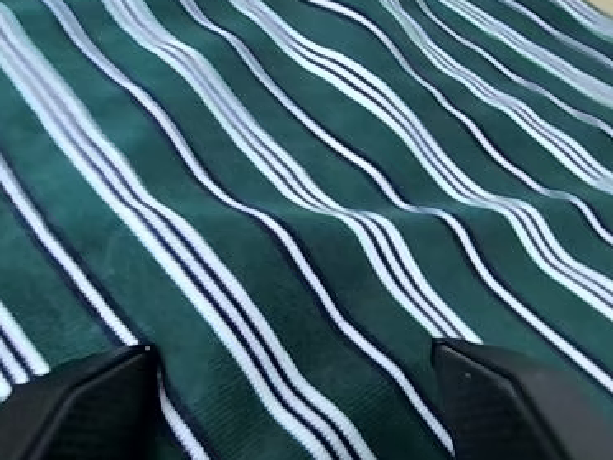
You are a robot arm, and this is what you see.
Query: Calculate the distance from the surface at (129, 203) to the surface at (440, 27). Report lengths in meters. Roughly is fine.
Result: around 0.13 m
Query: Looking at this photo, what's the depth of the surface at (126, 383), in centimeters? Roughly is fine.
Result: around 8 cm
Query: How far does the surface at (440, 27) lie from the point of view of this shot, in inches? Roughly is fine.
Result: around 8 in
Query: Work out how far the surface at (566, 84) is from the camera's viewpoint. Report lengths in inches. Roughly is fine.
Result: around 7 in
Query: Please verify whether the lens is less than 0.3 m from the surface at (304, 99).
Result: yes
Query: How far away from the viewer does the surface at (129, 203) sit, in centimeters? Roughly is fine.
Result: around 12 cm
